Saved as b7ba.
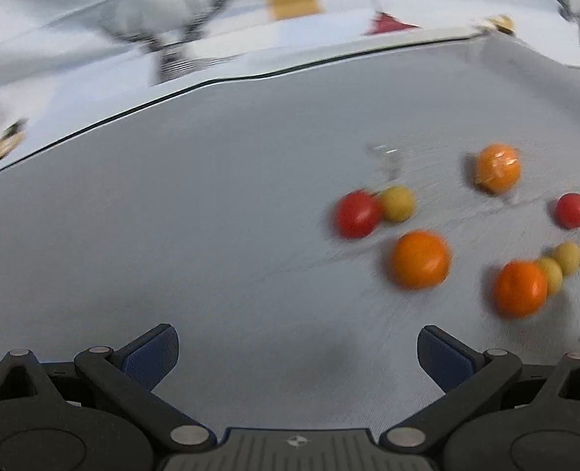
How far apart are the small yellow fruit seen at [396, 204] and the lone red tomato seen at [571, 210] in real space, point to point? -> 154 mm.
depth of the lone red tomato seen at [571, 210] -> 232 mm.
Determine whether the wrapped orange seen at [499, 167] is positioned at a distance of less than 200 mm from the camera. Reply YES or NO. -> NO.
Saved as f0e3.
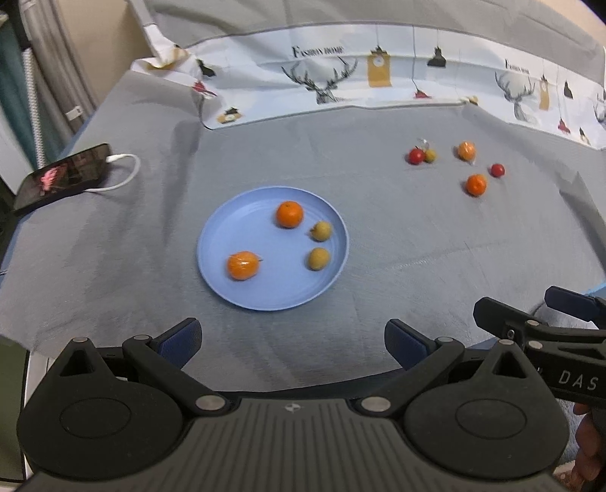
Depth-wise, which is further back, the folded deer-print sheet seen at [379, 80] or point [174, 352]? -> The folded deer-print sheet seen at [379, 80].
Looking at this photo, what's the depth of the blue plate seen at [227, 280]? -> 352 mm.
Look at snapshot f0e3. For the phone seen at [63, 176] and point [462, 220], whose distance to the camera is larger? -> Point [462, 220].
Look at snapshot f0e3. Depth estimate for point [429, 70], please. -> 574 mm.
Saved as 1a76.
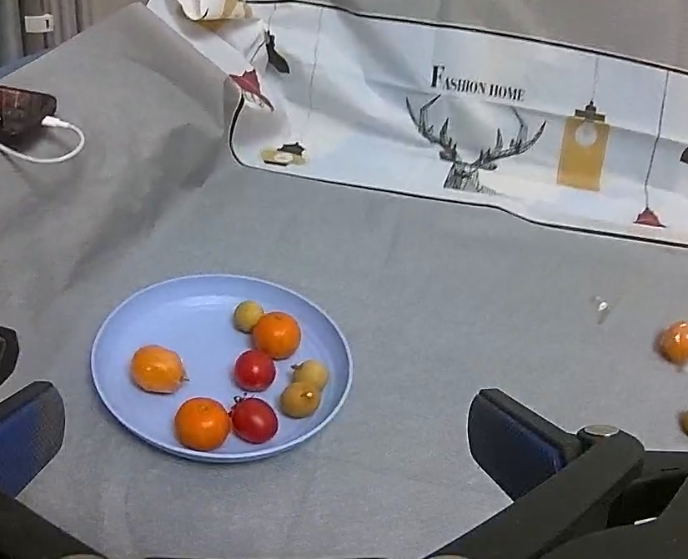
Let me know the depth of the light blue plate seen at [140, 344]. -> 480 mm.
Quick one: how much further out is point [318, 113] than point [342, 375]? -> 360 mm.
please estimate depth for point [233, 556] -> 360 mm.
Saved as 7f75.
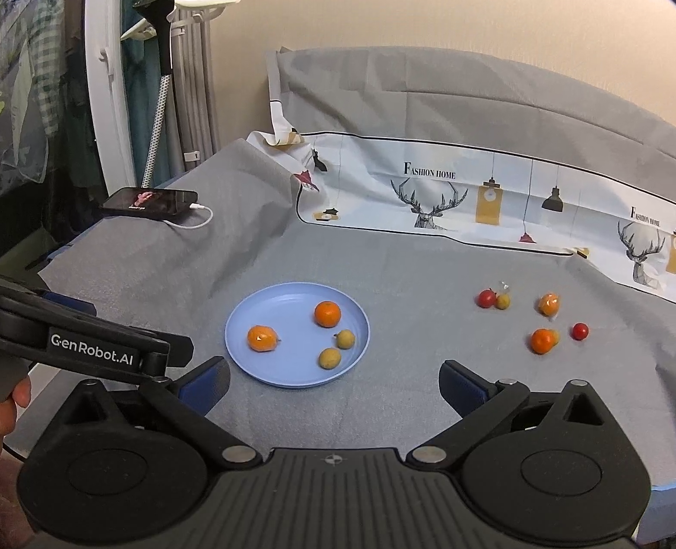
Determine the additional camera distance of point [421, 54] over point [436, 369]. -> 224 mm.
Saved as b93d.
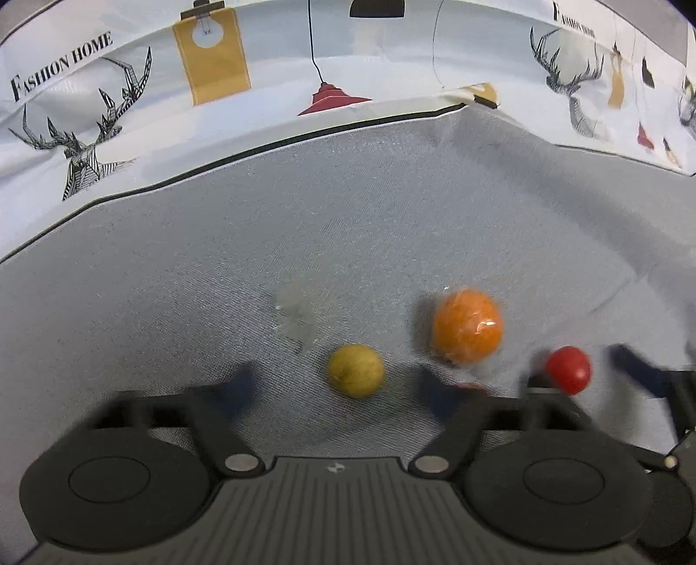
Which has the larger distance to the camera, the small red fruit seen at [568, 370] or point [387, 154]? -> Point [387, 154].
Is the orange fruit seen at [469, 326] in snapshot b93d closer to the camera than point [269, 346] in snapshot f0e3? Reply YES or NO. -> YES.
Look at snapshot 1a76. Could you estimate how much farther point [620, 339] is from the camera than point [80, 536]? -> 224 mm.
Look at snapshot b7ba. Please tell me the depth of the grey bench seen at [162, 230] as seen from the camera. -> 265 mm.
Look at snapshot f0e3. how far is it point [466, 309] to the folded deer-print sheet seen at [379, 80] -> 603 mm.
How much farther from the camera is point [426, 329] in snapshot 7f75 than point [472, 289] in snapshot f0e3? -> 138 mm.
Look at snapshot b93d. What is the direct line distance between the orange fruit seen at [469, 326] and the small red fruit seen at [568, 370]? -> 74 mm.
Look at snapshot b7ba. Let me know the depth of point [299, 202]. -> 268 mm.
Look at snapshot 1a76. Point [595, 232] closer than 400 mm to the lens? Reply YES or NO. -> NO.
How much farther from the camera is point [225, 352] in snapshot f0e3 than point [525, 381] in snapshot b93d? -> 153 mm.
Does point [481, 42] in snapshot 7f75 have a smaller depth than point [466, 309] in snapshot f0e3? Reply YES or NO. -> NO.
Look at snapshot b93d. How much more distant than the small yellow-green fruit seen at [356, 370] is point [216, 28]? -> 65 mm.
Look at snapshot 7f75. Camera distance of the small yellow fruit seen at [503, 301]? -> 498 mm.
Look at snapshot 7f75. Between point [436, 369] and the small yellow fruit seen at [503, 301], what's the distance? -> 192 mm.
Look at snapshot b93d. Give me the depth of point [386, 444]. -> 143 mm.
